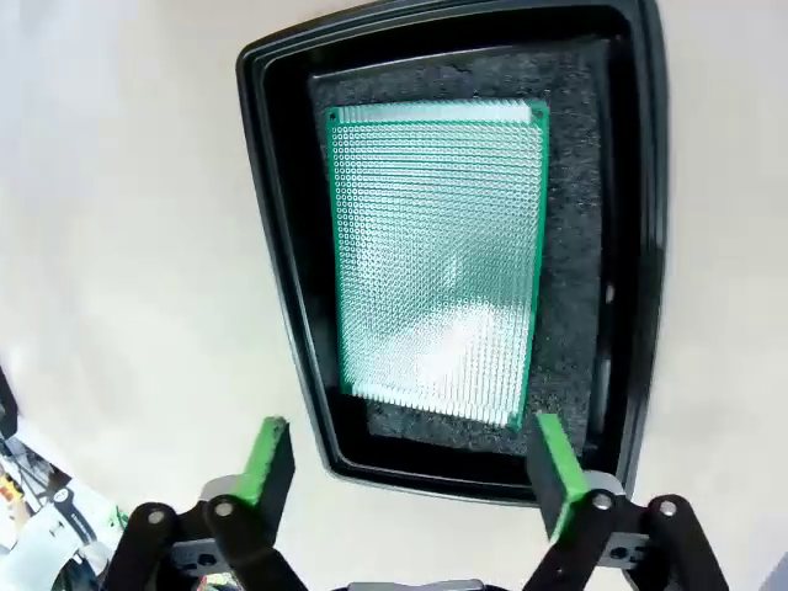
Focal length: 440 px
Query: Estimate, in the real 3D scene, the distance from the PCB at (437, 259) to the shallow black tray at (277, 235).
(a) 0.125 m (b) 0.533 m (c) 0.258 m (d) 0.061 m
Result: d
Query: Quick check: width of the PCB?
(a) 0.038 m (b) 0.079 m
Result: b
